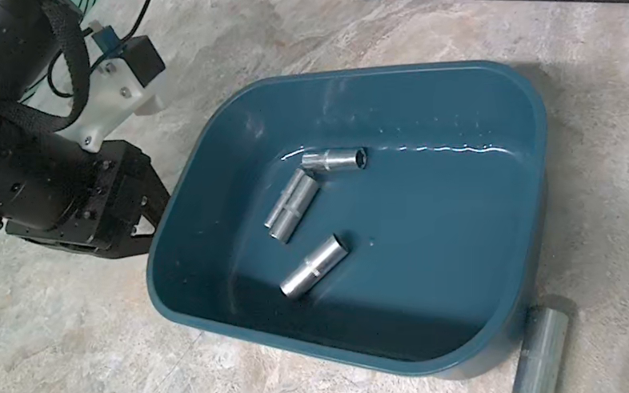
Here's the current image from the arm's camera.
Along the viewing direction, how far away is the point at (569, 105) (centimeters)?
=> 30.8
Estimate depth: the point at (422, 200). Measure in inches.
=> 13.1
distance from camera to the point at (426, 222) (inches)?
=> 12.8
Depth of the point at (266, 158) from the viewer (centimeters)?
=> 41.9
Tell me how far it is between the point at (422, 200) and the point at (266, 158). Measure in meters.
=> 0.137
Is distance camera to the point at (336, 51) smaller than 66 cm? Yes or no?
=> Yes.
